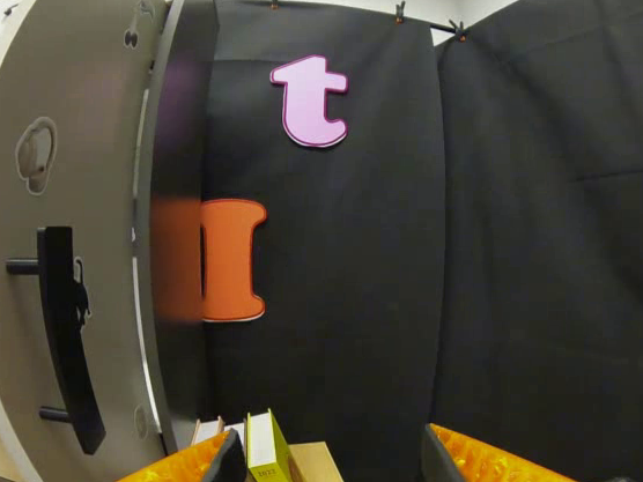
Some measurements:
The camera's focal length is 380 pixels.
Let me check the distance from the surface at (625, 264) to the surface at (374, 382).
Around 0.297 metres.

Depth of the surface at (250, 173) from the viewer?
Around 0.372 metres.

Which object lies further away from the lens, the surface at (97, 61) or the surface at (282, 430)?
The surface at (282, 430).

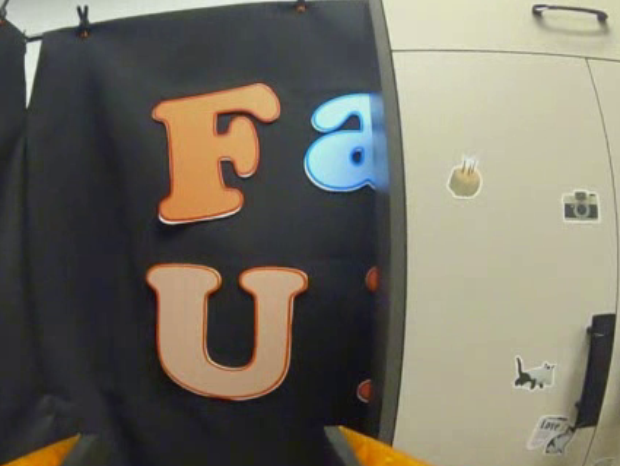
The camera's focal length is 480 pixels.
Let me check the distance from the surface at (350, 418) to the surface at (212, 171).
Around 0.691 metres.

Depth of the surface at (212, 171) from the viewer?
Around 1.011 metres.

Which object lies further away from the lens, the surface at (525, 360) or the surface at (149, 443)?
The surface at (149, 443).

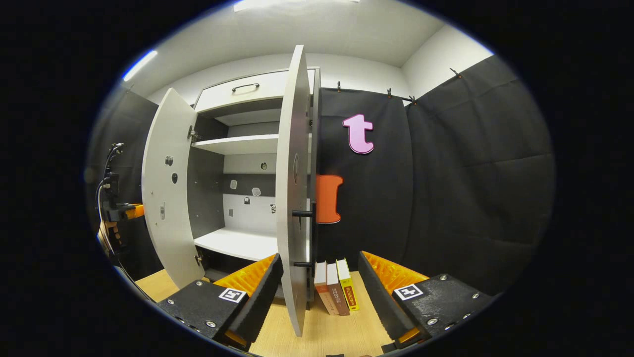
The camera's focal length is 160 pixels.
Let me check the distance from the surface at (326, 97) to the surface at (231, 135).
Around 0.296 metres.

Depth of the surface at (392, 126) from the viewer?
Around 0.405 metres.

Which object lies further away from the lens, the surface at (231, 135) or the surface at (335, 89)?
The surface at (335, 89).

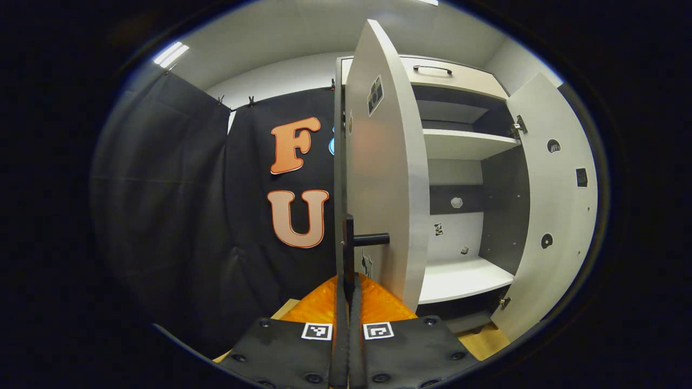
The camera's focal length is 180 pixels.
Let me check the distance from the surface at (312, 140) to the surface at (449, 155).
Around 0.663 metres.

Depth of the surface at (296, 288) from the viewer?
Around 0.898 metres.

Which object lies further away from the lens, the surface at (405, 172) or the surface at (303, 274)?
The surface at (303, 274).

